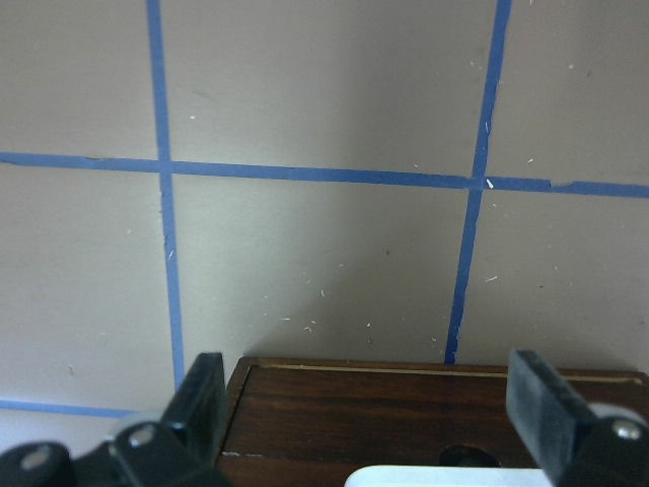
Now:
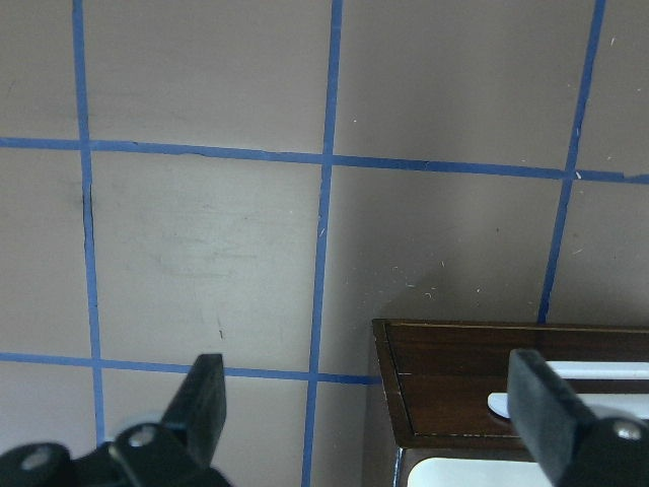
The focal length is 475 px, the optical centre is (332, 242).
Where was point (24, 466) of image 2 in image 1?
on the gripper
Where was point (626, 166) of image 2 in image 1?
[554, 172]
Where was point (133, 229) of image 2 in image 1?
out of view
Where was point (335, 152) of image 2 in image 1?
[173, 158]
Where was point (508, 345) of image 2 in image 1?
[390, 402]
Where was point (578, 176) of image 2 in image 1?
[489, 184]
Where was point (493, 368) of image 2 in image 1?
[350, 445]
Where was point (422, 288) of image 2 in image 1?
[298, 321]
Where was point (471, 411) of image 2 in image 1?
out of view
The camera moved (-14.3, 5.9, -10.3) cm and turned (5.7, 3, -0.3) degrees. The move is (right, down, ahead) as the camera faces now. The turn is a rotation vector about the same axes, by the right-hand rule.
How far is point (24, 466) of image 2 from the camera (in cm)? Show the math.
In image 1: it moves with the camera, so can't triangulate
Estimated depth ≈ 8.9 cm
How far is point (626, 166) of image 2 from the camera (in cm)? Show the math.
In image 1: (554, 172)
Lens distortion: small
With the camera's turn undone = (554, 172) rotated by (-5.7, -3, 0.3) degrees = (523, 222)
Parallax in x = 523 - 626 = -103 px
Pixels from centre = 523 - 332 = 191 px
Depth = (focal length * move right - pixels from centre * move ahead) / parallax = (475 * (-14.3) - 191 * (-10.3)) / (-103) = (-6792.5 - (-1967.3)) / (-103) = -4825.2 / (-103) = 46.8 cm
